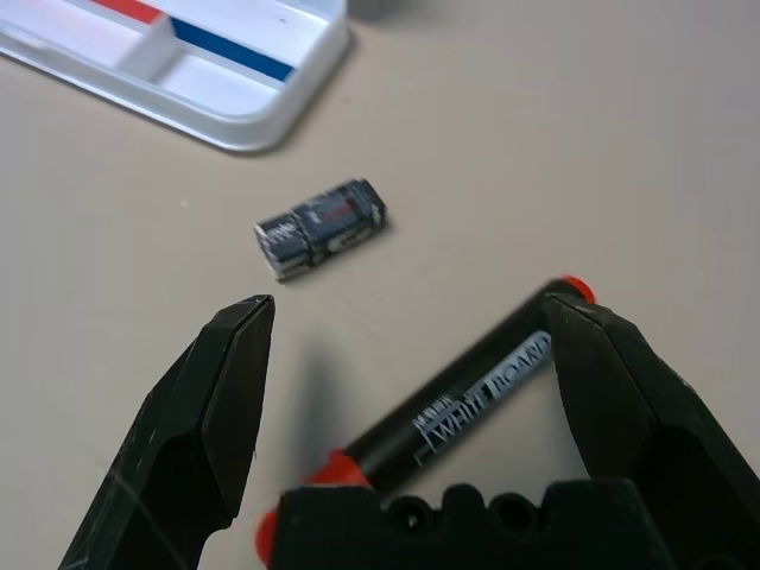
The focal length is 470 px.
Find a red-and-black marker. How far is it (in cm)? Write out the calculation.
Position in the image: (431, 420)
Opposite edges: (440, 374), (476, 420)
Apparent size = √((476 - 440)² + (420 - 374)²) = 58 px
True size ≈ 1.7 cm
Distance from the camera = focal length · true size / apparent size = 470 · 1.7 / 58 = 13.8 cm
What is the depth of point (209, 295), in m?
0.15
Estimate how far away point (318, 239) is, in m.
0.15
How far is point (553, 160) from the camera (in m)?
0.18
